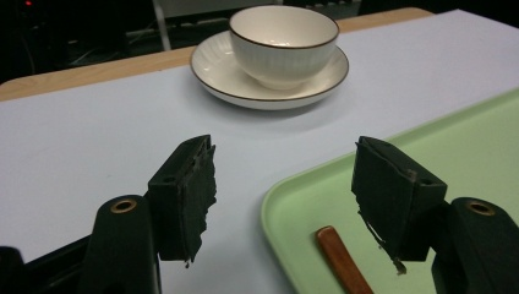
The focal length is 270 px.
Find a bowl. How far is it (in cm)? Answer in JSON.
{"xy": [283, 36], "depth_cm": 31.6}
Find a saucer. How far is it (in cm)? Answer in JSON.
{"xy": [225, 81], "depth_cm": 31.4}
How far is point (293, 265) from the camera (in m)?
0.168
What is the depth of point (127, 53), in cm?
167.4
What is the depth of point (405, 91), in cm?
32.2
